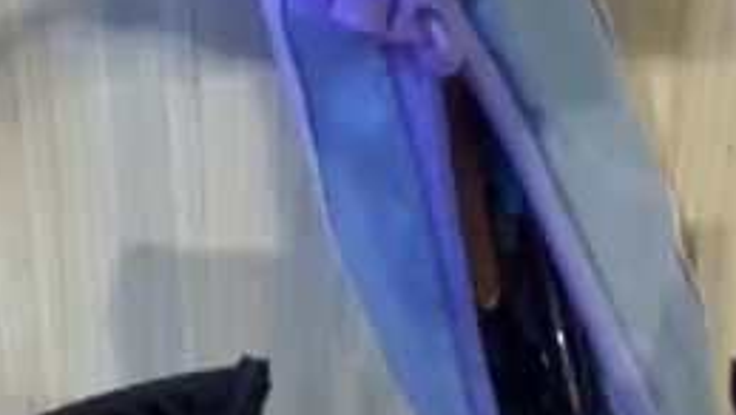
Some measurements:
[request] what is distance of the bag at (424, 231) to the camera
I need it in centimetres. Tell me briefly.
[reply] It's about 22.6 centimeters away.
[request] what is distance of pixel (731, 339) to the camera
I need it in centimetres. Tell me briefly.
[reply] It's about 33.0 centimeters away.
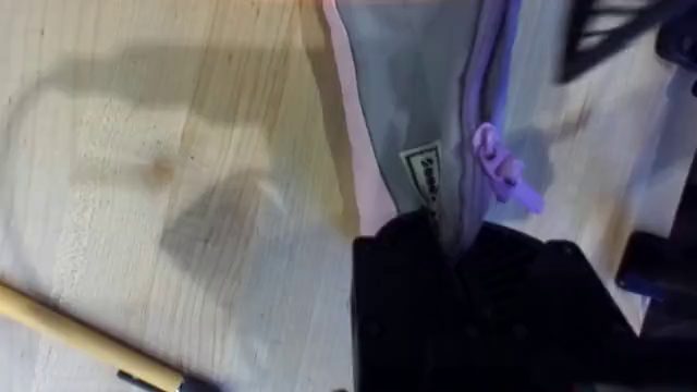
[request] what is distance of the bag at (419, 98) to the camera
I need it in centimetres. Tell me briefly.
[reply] It's about 17.9 centimeters away.
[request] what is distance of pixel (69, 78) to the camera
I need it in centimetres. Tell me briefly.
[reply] It's about 19.0 centimeters away.
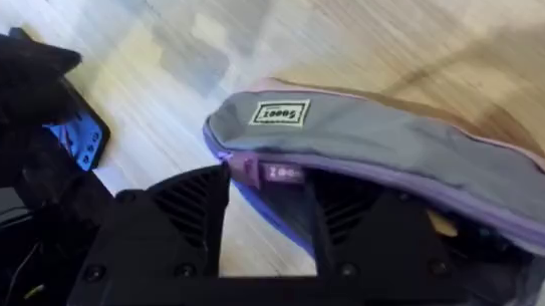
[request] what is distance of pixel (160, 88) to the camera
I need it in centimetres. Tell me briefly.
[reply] It's about 35.4 centimeters away.
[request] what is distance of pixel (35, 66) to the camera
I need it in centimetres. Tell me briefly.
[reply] It's about 19.1 centimeters away.
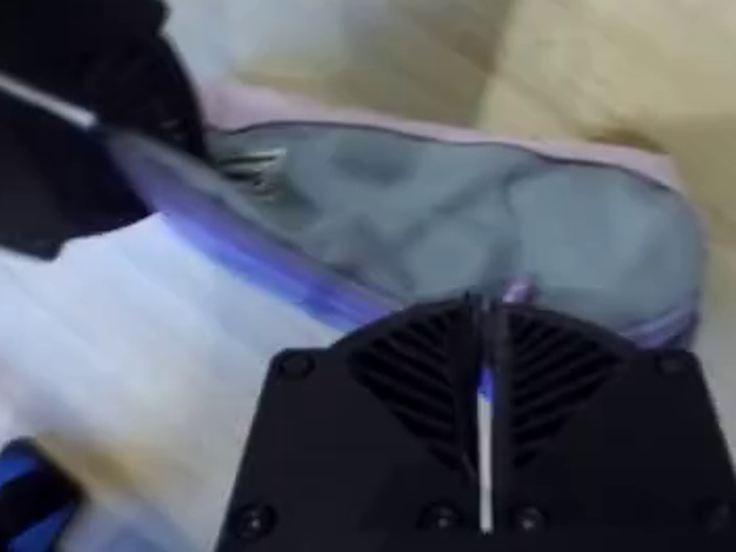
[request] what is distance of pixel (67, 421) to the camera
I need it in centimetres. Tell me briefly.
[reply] It's about 38.9 centimeters away.
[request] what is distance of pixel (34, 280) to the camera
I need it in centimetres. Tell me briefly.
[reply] It's about 37.9 centimeters away.
